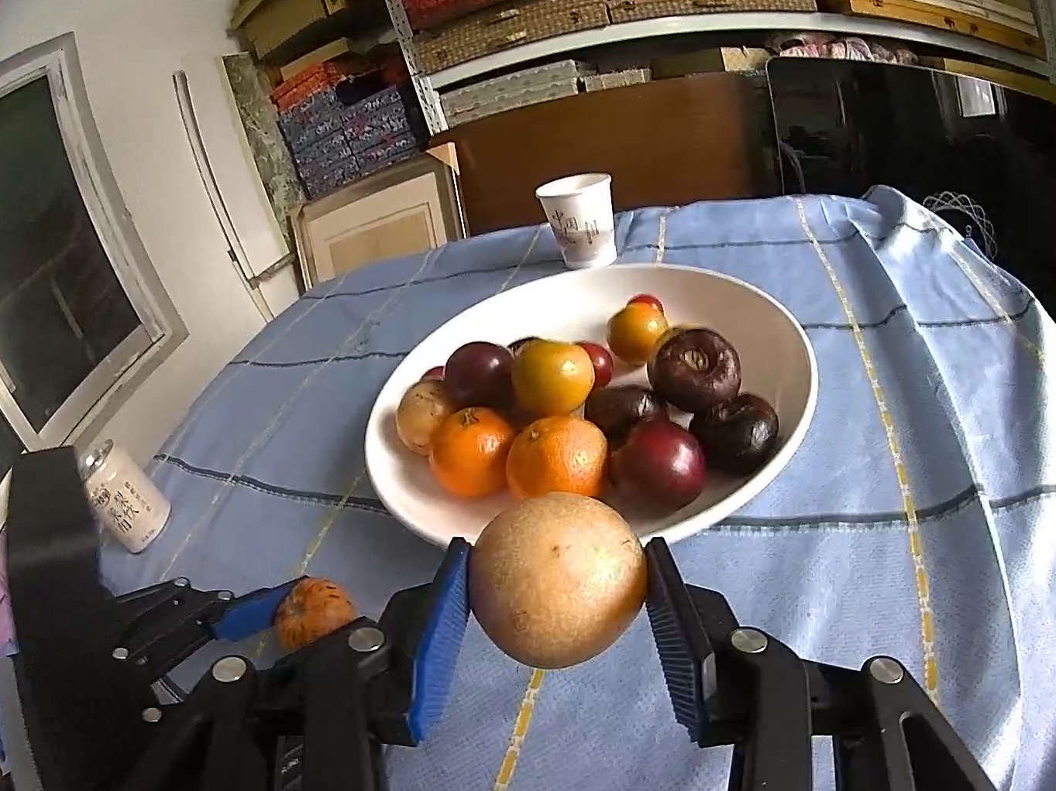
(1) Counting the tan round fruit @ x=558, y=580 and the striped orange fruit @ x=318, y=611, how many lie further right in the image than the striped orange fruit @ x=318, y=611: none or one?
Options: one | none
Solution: one
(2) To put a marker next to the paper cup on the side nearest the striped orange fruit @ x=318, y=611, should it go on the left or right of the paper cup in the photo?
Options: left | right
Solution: left
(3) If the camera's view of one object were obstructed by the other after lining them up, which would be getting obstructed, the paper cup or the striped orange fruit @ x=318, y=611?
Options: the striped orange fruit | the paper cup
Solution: the paper cup
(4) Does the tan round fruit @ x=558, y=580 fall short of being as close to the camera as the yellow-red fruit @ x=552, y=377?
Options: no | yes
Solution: no
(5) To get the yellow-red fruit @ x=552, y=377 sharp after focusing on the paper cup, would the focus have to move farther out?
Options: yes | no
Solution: no
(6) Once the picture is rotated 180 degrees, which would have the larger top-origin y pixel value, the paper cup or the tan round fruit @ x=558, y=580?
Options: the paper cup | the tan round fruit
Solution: the paper cup
